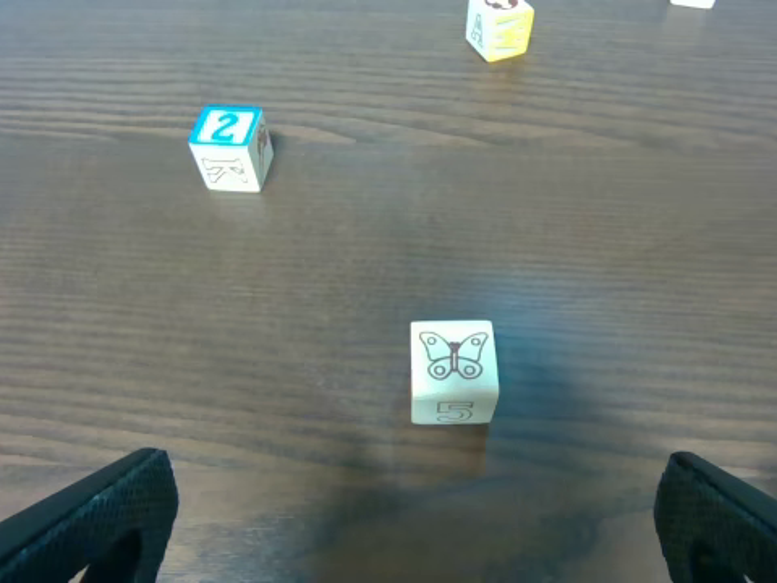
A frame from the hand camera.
Query: If the hand keeps moving straight where it points, how far until the fingertips are level with the butterfly block near (452, 345)?
Result: 8.8 centimeters.
Query: Must the end effector translate rightward to align with the butterfly block near (452, 345)? True or false?
Result: True.
